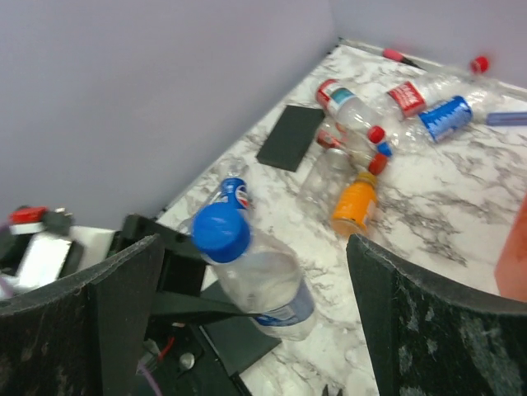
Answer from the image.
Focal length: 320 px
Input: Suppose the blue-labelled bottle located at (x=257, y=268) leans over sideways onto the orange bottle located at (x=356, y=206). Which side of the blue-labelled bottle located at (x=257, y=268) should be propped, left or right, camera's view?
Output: right
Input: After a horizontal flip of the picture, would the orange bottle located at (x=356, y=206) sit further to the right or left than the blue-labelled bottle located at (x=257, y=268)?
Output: left
